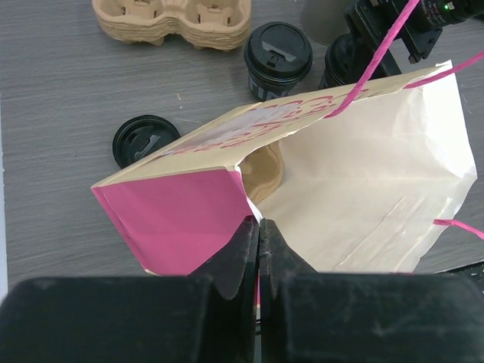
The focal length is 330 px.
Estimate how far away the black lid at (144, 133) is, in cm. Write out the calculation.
Real span: about 8.5 cm
Opposite edges: (112, 151), (168, 121)
Span in pixels = sqrt((168 - 112)^2 + (151 - 121)^2) = 64 px
Depth = focal length * real span / span in pixels = 330 * 8.5 / 64 = 43.8 cm
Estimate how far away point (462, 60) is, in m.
0.588
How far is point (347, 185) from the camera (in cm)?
29.7
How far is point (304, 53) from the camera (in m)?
0.425
